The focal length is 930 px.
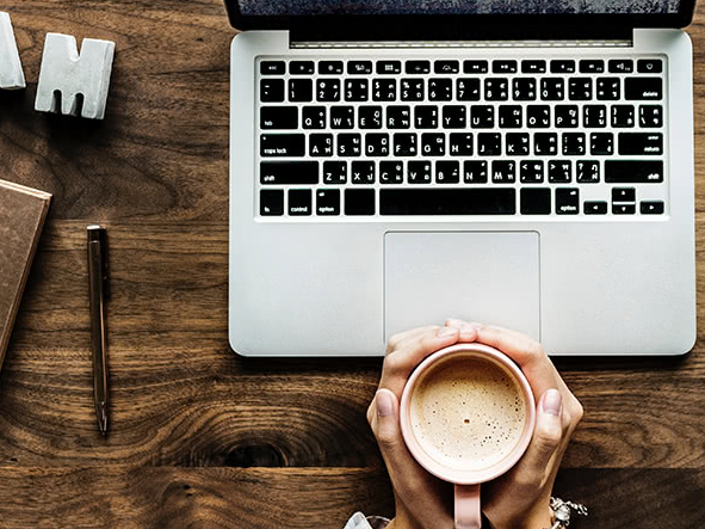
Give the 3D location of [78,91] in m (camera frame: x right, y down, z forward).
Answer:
(-0.25, -0.16, 0.91)

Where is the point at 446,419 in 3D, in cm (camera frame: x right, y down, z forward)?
(8, 13, 81)

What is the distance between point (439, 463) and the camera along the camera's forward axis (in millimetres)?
786

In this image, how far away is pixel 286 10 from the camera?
0.86 meters

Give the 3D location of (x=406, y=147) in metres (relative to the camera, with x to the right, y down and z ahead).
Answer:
(0.05, -0.11, 0.85)

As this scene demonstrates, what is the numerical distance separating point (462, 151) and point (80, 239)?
14.6 inches

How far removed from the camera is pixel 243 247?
862 mm

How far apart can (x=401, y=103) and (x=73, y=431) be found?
438 millimetres

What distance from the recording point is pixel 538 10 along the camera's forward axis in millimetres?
829

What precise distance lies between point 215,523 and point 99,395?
161mm

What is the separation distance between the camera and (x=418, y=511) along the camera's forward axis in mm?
829

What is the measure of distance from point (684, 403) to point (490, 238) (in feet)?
0.79

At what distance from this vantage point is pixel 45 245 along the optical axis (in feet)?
3.02

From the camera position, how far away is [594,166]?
0.83 m

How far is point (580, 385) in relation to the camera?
857 millimetres

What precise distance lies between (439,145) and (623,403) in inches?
11.7

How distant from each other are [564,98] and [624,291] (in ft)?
0.60

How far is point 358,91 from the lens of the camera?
33.7 inches
